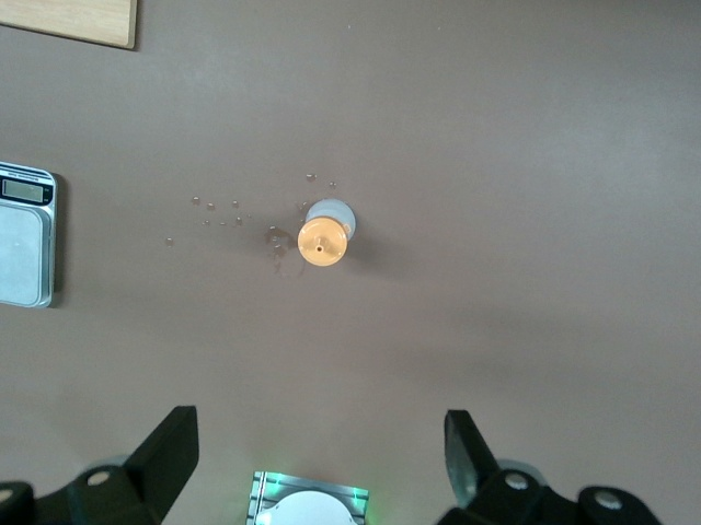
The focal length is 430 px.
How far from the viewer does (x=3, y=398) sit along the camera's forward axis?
68.2 cm

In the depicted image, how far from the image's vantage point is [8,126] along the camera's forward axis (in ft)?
1.929

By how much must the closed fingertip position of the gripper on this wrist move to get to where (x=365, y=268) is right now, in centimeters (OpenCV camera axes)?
(2.8, -5.4, 46.3)

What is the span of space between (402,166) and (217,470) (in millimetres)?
580

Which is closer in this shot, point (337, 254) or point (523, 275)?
point (337, 254)

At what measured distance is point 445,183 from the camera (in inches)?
23.52

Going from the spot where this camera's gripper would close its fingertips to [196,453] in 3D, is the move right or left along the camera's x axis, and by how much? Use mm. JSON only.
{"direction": "left", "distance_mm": 46}

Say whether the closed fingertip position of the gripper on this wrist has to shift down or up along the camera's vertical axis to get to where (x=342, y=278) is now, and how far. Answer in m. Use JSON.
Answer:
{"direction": "up", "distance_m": 0.039}

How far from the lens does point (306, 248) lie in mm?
457

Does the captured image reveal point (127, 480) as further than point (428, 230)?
No

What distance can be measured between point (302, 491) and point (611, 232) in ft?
2.077

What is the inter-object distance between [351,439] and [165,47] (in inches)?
25.24

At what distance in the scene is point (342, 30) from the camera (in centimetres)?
55.5

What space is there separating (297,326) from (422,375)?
210 mm

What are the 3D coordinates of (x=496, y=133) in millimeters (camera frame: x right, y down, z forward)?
(197, -180, 581)

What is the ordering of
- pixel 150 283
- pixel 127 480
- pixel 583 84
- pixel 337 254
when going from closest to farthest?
1. pixel 127 480
2. pixel 337 254
3. pixel 583 84
4. pixel 150 283

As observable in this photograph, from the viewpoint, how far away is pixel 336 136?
0.585 m

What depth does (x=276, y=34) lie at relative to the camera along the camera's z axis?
0.557 m

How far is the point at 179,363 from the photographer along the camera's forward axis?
66.5cm

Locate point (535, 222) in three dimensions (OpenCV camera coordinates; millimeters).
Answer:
(261, -60, 607)

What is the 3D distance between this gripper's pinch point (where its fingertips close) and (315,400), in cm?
53.9

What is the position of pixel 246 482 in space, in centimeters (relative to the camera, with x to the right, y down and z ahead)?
(-18.0, 37.1, 71.3)

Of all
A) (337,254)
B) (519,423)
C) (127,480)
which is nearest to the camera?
(127,480)

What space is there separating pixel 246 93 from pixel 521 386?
59.9 cm

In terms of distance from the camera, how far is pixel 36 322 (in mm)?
652

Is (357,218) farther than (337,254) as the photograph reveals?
Yes

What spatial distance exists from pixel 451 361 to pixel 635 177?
0.373 metres
